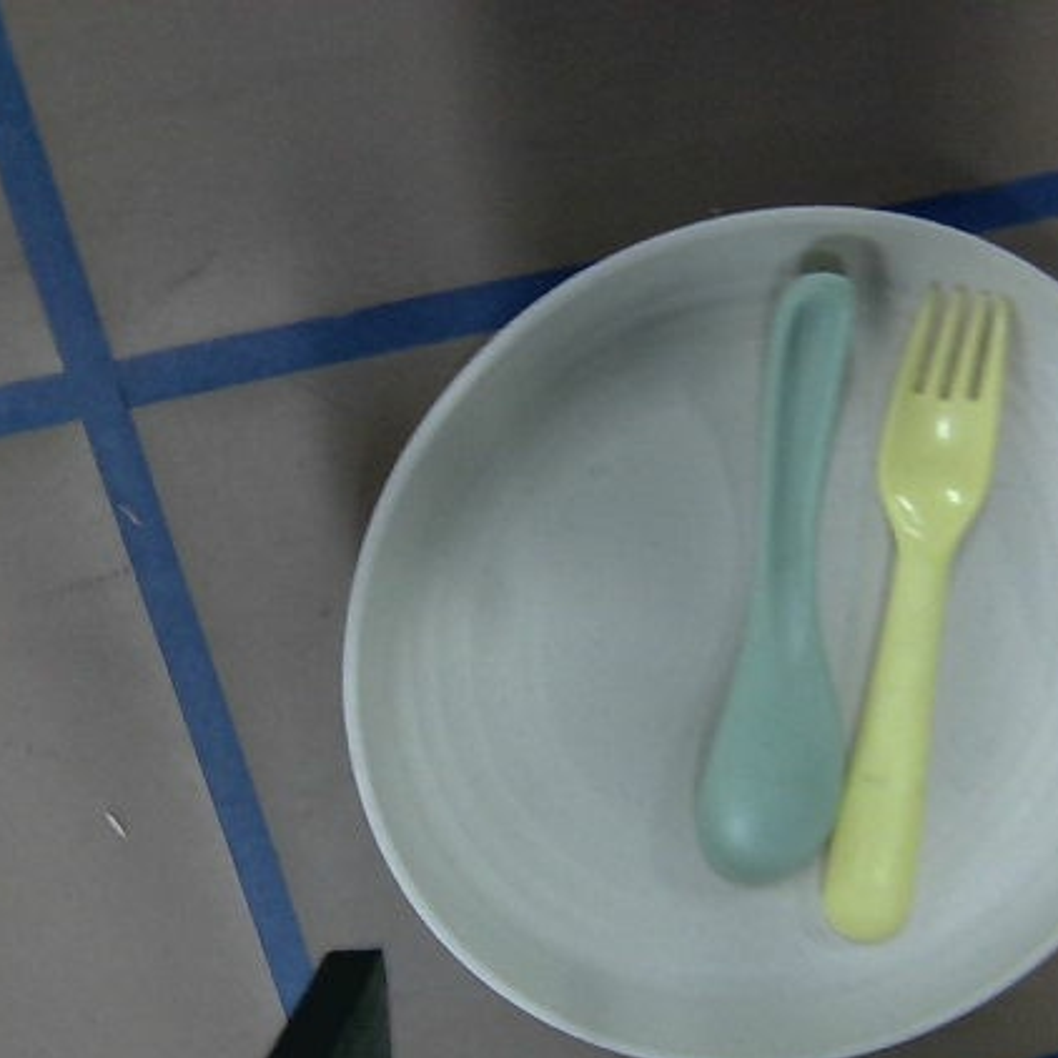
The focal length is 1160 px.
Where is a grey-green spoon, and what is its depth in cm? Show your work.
Pixel: (773, 770)
Edge pixels: (755, 881), (848, 281)
Size in pixels = √((848 − 755)² + (881 − 281)²) = 607 px
Physical size ≈ 14.6 cm
Depth = focal length × physical size ÷ size in pixels = 1160 × 14.6 ÷ 607 = 27.9 cm
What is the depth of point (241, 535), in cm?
25.5
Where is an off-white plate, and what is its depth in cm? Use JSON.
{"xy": [550, 587], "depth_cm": 26.9}
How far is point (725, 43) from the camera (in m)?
0.242
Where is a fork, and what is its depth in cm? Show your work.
Pixel: (933, 465)
Edge pixels: (847, 936), (967, 293)
Size in pixels = √((967 − 847)² + (936 − 293)²) = 654 px
Physical size ≈ 15.8 cm
Depth = focal length × physical size ÷ size in pixels = 1160 × 15.8 ÷ 654 = 28.0 cm
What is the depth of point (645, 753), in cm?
28.6
